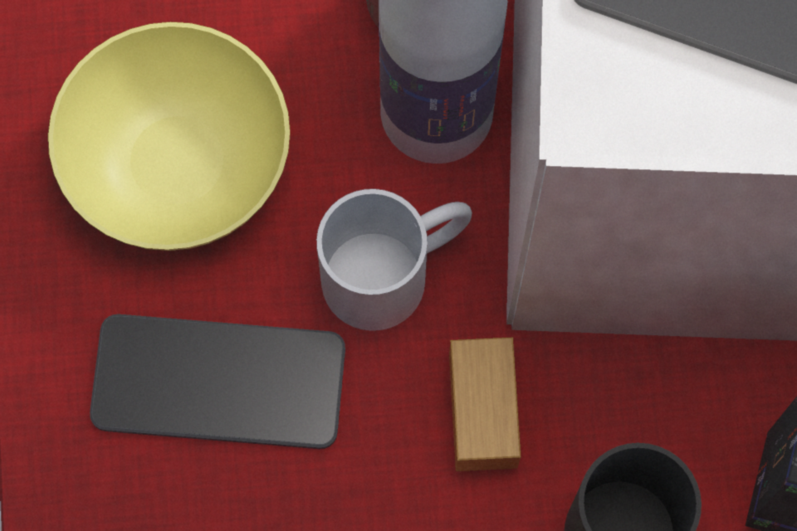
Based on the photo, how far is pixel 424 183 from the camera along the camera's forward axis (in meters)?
1.42

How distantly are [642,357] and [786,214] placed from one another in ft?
0.88

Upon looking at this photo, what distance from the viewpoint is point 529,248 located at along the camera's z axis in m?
1.22

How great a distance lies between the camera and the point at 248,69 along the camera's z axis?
4.600 ft

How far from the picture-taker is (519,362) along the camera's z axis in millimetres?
1388

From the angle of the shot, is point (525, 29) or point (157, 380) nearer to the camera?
point (525, 29)

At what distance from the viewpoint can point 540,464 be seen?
53.92 inches

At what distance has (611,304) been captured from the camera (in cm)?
132.7

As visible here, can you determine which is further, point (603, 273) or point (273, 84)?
point (273, 84)

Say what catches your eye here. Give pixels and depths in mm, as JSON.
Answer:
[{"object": "mug", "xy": [379, 255], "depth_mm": 1405}, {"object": "phone", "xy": [217, 381], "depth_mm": 1376}]

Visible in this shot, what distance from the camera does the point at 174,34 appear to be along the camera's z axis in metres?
1.40

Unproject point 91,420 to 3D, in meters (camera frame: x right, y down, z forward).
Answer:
(-0.197, 0.099, 1.370)

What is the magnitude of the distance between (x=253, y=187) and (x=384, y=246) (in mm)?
95

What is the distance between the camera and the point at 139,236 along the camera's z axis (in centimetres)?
138.2

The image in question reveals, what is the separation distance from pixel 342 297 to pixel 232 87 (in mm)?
178

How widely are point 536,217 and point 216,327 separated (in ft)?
0.99

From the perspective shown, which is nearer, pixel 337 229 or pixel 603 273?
pixel 603 273

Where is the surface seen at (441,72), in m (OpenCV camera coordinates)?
(0.025, -0.115, 1.269)
